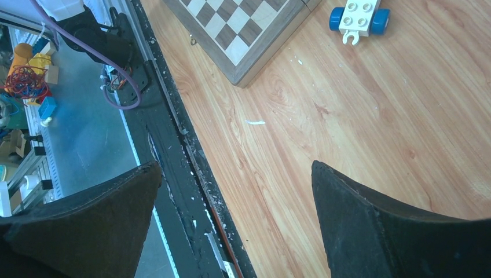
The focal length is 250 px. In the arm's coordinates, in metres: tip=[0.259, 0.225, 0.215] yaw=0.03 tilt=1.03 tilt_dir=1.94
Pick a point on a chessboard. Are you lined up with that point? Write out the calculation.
Chessboard: pixel (241, 29)
Spot straight below the gripper: (315, 159)
Offset right in the image ≈ -0.097 m
Offset up in the image ≈ 0.190 m
Image right, in the arm's axes = (cos(yaw), sin(yaw)) = (cos(0.03), sin(0.03)) = (1.000, 0.030)
Image up, in the arm's axes = (-sin(yaw), cos(yaw)) = (-0.030, 1.000)
Move = offset right × image right + offset up × image up = -0.097 × (1.000, 0.030) + 0.190 × (-0.030, 1.000) = (-0.103, 0.187) m
Goal = tip + move = (0.259, 0.225) + (-0.103, 0.187) = (0.156, 0.412) m
Length of the move = √((-0.103)² + 0.187²) = 0.213 m
Lined up (within 0.02 m)? 0.213 ≥ 0.02, so no
